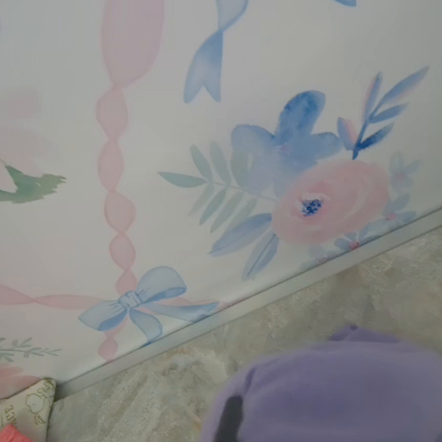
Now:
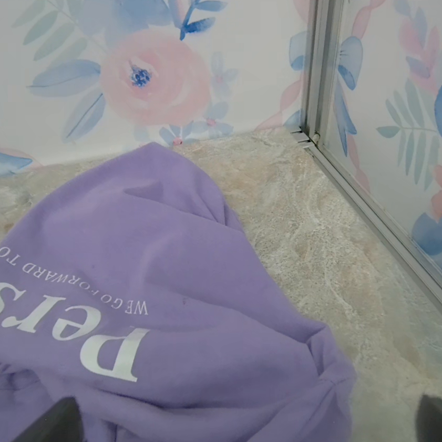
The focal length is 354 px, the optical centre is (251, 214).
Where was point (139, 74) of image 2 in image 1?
[310, 205]
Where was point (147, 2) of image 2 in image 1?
[314, 142]
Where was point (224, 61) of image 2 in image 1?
[404, 159]
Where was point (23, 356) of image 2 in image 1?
out of view
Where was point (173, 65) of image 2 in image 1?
[346, 184]
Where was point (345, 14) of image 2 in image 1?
out of view
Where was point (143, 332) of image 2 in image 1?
out of view
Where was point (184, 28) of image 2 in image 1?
[357, 147]
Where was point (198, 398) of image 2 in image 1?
out of view
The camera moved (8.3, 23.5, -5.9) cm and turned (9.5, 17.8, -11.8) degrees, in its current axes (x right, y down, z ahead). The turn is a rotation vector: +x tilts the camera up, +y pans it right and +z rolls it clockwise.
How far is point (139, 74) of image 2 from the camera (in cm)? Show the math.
In image 1: (310, 205)
Lens distortion: small, but non-square pixels can throw off triangulation
Estimated depth ≈ 47.1 cm
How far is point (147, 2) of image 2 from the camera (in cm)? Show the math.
In image 1: (314, 142)
Lens distortion: small, but non-square pixels can throw off triangulation
Estimated depth ≈ 42.8 cm
